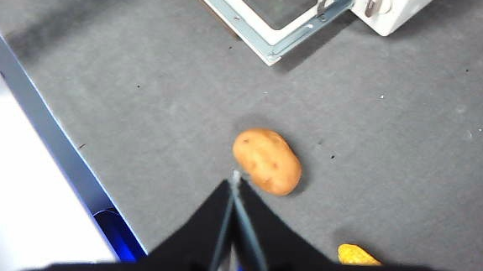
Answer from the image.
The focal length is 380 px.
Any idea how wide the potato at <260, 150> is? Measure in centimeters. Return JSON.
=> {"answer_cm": 6}
